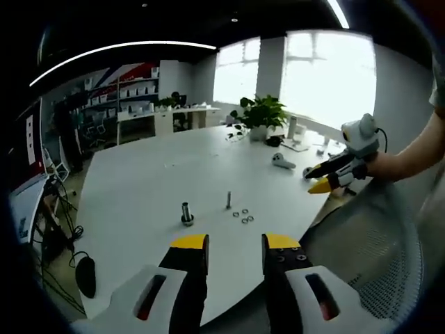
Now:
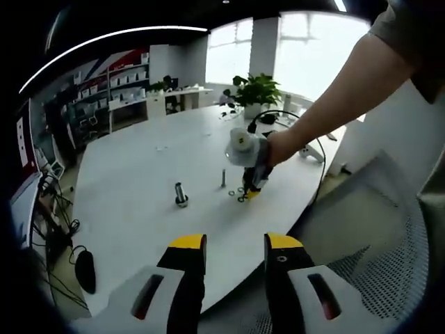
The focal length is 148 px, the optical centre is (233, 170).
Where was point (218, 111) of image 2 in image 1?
[225, 132]
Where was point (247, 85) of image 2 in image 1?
[254, 107]
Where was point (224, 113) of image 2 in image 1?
[230, 135]
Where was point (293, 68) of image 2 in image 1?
[299, 89]
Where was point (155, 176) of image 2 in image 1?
[161, 193]
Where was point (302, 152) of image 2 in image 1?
[305, 175]
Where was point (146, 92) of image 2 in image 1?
[154, 106]
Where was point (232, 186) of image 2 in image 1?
[237, 207]
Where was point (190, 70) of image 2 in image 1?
[199, 88]
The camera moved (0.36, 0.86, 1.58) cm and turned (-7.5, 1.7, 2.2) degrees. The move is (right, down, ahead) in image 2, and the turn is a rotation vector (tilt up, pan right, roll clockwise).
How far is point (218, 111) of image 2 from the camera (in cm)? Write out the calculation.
Match in image 1: (225, 132)
Lens distortion: small
With the camera's turn undone = (225, 132) rotated by (7.5, -1.7, -2.2) degrees = (218, 111)
Parallax in x = 218 − 218 = 0 px, too small to triangulate
Estimated depth ≈ 116.2 cm
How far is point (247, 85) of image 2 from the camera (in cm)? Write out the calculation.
Match in image 1: (254, 107)
Lens distortion: too large to triangulate
Estimated depth ≈ 88.4 cm
